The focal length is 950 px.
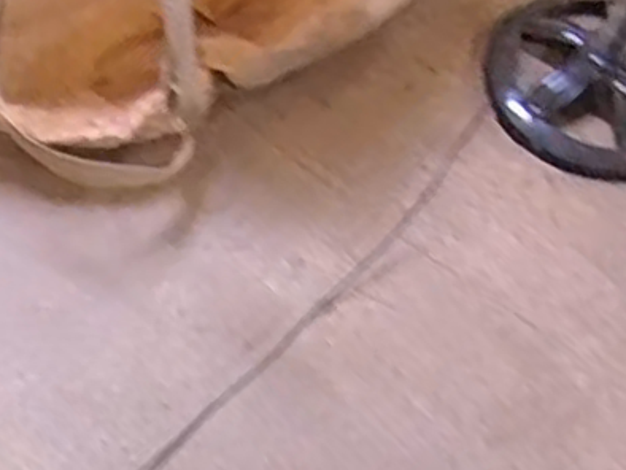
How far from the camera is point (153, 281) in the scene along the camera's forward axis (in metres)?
1.50

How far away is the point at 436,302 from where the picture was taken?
1.53 meters

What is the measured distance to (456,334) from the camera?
151.2cm

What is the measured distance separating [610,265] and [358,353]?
44.8 cm

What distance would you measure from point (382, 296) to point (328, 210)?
6.42 inches

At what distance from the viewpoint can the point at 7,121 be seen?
4.652ft

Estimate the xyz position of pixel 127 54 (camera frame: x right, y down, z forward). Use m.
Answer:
(-0.319, -0.311, 1.622)

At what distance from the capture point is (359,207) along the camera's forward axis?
1.56 m

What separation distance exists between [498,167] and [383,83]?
256 millimetres

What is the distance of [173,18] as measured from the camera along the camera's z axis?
41.96 inches

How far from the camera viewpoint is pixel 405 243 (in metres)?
1.57

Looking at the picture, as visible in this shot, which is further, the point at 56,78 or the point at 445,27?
the point at 445,27

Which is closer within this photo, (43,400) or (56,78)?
(43,400)

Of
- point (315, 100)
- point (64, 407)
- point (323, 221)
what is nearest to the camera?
point (64, 407)

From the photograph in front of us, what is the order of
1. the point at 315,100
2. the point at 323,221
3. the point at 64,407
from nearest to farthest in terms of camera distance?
the point at 64,407, the point at 323,221, the point at 315,100

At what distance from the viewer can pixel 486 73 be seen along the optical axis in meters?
1.73

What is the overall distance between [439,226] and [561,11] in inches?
18.94

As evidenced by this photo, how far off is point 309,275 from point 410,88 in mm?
423

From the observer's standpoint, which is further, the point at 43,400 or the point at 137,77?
the point at 137,77

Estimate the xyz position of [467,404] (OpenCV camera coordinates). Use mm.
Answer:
(234, 256, 1458)

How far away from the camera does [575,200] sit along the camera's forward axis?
165.3 centimetres

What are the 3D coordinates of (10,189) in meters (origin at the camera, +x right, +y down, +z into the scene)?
(-0.516, -0.077, 1.599)

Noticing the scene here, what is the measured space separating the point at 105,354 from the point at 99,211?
9.57 inches
